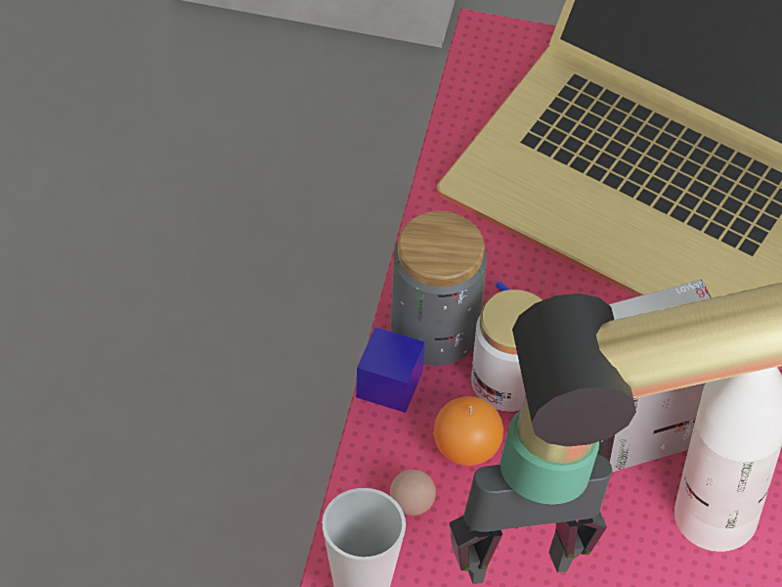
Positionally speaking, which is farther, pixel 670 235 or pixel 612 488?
pixel 670 235

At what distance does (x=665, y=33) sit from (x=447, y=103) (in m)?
0.233

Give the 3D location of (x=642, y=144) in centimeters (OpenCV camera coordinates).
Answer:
(25.4, -15.1, 233.5)

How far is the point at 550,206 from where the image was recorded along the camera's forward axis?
7.495 feet

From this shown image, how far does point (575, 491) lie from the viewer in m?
1.759

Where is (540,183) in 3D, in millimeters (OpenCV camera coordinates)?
(149, -110, 2302)

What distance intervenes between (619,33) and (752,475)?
592mm

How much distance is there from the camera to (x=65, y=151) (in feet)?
10.462

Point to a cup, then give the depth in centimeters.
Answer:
[363, 535], 202.4 centimeters

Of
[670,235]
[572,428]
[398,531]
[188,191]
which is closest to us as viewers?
[572,428]

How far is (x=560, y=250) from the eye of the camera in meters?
2.253

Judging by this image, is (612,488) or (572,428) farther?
(612,488)

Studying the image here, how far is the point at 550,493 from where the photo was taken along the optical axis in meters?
1.750

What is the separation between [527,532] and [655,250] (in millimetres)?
341

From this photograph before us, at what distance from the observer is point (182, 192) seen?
10.339ft

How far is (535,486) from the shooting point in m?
1.748

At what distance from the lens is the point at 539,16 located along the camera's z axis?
336.5 cm

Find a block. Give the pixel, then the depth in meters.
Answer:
[390, 370], 2.117 meters

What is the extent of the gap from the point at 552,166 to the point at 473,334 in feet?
0.785
